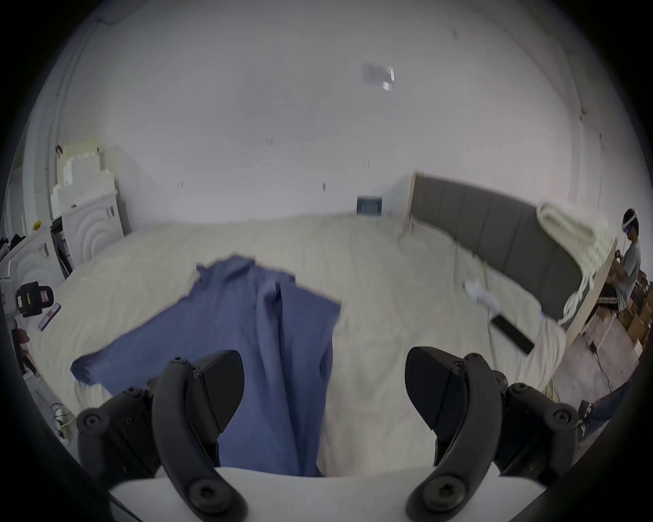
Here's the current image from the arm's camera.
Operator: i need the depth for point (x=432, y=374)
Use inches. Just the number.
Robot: 2.5
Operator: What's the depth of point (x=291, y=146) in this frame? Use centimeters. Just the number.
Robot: 101.5
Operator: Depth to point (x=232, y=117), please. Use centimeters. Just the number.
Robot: 86.6
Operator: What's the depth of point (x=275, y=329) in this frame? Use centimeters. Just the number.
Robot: 34.9
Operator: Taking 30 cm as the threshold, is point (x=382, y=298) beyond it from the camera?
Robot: Yes
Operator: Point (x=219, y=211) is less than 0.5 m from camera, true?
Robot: No
